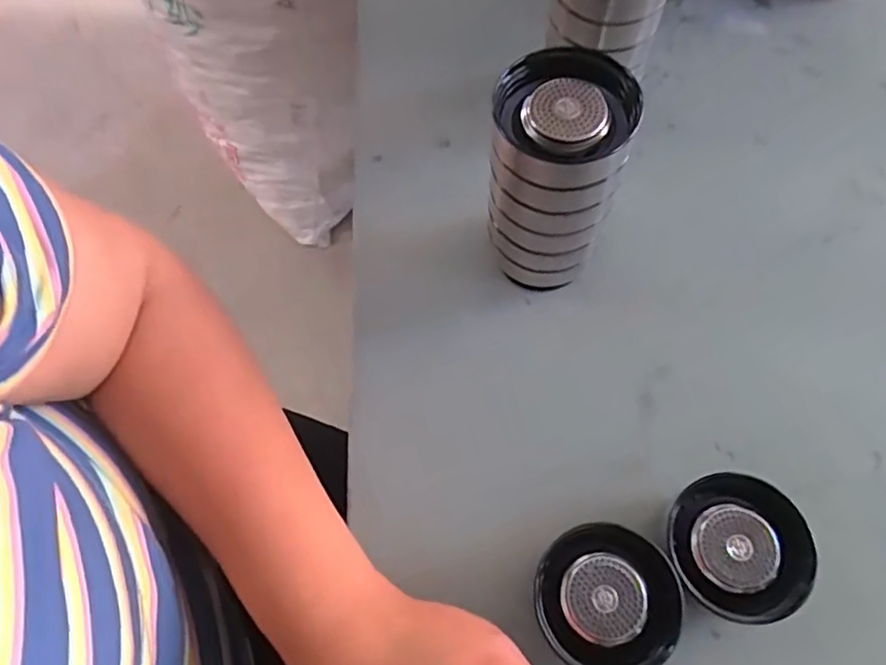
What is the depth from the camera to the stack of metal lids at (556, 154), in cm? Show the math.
Edge pixels: (594, 50), (511, 281)
Real size across the line of sight ≈ 13.4 cm
Size in the image = √((594 − 511)² + (281 − 50)²) = 245 px
Focal length ≈ 610 px
Distance = focal length × real size / size in the image = 610 × 13.4 / 245 = 33.4 cm
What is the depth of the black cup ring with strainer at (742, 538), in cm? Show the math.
Edge pixels: (743, 473), (743, 624)
Real size across the line of sight ≈ 7.6 cm
Size in the image = 624 − 473 = 151 px
Distance = focal length × real size / size in the image = 610 × 7.6 / 151 = 30.7 cm
